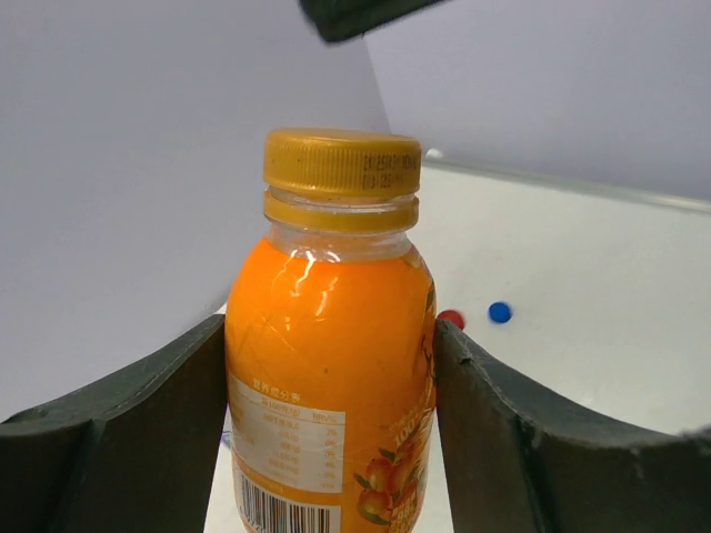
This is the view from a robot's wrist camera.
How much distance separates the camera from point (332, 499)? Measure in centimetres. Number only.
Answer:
11.6
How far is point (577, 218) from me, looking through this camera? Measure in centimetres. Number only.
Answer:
75.0
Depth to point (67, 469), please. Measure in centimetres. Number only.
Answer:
6.0
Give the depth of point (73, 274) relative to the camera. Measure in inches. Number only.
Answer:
25.4
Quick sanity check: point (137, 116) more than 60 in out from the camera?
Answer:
no
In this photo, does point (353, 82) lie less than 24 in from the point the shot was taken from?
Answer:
no
